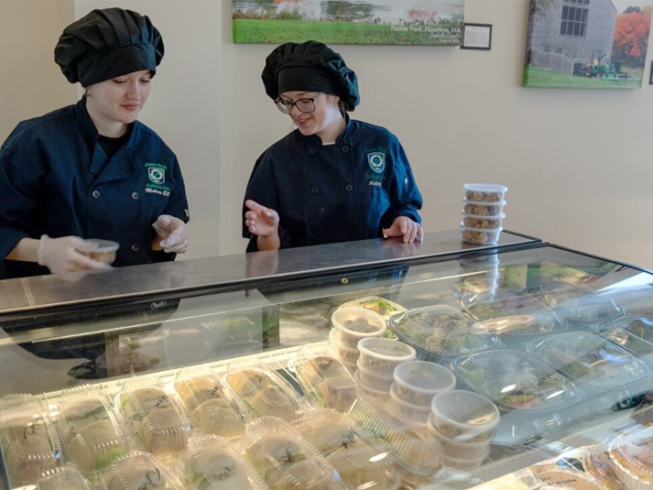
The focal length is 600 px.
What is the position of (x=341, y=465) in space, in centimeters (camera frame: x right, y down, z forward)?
(2, 35, 95)

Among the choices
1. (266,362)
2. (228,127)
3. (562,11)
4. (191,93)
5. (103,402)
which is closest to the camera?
(103,402)

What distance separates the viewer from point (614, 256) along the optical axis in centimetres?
418

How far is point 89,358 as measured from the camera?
107cm

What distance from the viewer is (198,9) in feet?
7.75

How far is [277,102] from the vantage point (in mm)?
1966

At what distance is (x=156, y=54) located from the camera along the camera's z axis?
180 cm

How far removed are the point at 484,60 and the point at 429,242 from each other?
198 centimetres

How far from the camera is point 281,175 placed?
6.82ft

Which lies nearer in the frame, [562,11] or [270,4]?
[270,4]

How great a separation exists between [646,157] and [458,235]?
112 inches

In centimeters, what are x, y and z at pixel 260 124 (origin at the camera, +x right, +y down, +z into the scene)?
(-32, -59, 292)

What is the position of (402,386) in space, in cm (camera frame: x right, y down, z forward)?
(14, 26, 111)

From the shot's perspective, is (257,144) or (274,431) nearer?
(274,431)

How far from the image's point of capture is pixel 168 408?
40.6 inches

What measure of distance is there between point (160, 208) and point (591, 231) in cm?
316

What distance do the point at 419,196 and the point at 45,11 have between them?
5.51ft

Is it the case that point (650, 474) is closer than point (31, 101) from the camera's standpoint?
Yes

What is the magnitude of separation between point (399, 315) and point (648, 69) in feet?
11.2

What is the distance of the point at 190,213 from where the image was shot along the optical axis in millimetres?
2523

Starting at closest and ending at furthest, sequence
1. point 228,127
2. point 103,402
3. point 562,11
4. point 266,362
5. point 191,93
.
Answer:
point 103,402 < point 266,362 < point 191,93 < point 228,127 < point 562,11

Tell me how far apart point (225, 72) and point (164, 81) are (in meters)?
0.51

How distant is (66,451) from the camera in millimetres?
918
